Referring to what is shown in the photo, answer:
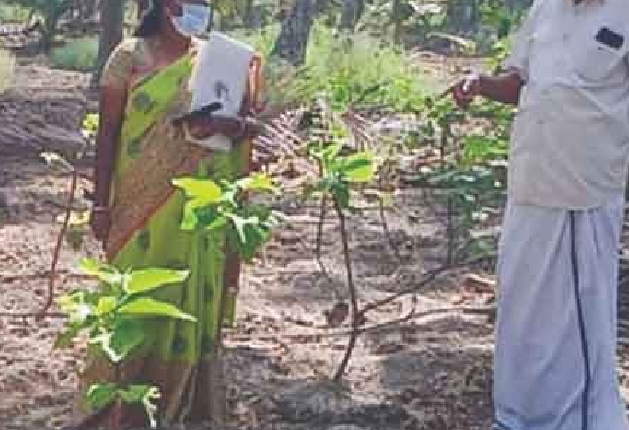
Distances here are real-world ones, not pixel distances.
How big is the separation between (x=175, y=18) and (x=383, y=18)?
26.2 metres

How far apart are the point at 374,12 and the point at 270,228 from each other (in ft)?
84.5

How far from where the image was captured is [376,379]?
495cm

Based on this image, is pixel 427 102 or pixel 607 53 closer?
pixel 607 53

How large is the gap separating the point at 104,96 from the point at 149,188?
0.31 meters

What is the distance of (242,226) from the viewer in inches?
128

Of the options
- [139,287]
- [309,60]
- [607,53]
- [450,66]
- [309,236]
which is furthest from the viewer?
[450,66]

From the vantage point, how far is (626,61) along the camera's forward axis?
3920 mm

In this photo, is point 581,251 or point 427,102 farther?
point 427,102

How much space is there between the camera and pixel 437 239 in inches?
314

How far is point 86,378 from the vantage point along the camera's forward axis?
4.20m

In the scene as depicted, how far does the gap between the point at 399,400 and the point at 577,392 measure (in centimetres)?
77

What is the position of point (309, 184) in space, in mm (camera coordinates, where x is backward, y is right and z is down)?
(-4374, -17, -97)

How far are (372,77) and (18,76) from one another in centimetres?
657

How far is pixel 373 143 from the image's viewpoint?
33.0 feet

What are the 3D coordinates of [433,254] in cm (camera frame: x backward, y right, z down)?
(-759, 65, 22)

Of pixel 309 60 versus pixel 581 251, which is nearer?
pixel 581 251

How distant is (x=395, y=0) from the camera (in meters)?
30.0

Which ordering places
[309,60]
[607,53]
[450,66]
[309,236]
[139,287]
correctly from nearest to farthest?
[139,287] → [607,53] → [309,236] → [309,60] → [450,66]

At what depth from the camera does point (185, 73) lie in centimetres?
407

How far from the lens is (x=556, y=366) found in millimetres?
4106

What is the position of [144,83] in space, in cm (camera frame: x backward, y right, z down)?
(-408, -50, -39)

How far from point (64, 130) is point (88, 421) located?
6.67m
